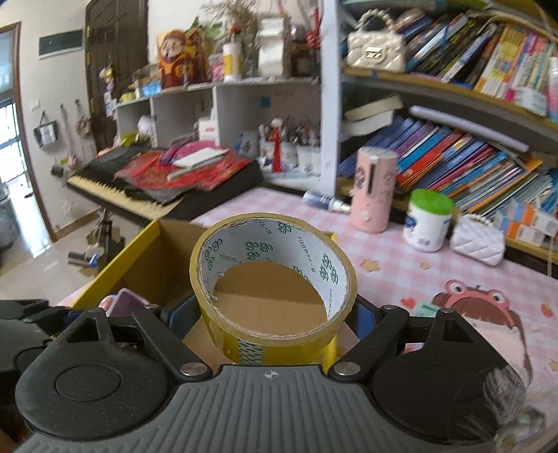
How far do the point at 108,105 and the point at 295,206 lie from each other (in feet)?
6.28

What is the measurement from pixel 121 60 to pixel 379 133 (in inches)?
69.43

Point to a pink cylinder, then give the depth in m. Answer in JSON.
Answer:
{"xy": [373, 188], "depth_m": 0.461}

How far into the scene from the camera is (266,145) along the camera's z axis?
85.8 centimetres

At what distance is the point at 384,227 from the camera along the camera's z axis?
50.5 cm

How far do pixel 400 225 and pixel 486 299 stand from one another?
0.26m

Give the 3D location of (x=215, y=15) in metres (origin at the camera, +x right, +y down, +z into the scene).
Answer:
(-0.223, -0.895, 0.784)

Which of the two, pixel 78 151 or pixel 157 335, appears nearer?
pixel 157 335

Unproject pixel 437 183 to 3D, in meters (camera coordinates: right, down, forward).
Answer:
(0.402, -0.114, 0.522)

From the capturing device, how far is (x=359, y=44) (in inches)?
16.38

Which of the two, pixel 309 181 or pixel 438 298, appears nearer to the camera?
pixel 438 298

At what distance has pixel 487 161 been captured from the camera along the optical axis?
1.377 ft

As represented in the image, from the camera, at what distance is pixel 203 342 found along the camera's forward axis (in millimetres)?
300

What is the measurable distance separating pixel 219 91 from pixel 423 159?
63.9 centimetres

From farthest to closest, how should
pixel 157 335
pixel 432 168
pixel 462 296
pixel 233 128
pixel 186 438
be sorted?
pixel 233 128 > pixel 432 168 > pixel 462 296 > pixel 157 335 > pixel 186 438

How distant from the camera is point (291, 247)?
0.502ft

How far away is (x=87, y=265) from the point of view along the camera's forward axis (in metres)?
1.26

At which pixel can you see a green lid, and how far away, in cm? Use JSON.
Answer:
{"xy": [432, 201], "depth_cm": 41.7}

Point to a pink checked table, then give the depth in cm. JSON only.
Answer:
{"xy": [401, 265], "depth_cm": 41.7}

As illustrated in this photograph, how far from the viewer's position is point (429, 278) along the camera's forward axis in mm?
381

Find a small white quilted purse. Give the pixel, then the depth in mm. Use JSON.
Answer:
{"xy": [478, 244], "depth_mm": 385}
